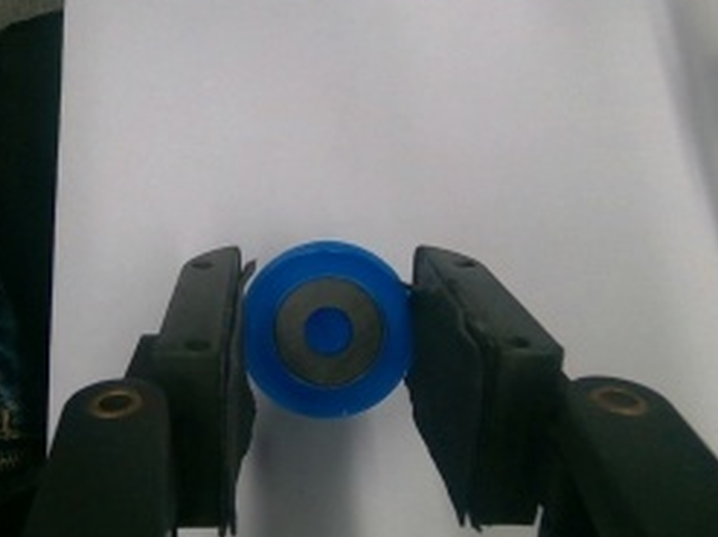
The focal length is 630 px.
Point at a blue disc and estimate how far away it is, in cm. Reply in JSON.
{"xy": [327, 303], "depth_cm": 9.3}
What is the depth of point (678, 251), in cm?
13.0
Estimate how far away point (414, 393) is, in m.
0.095
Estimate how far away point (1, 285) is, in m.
0.214
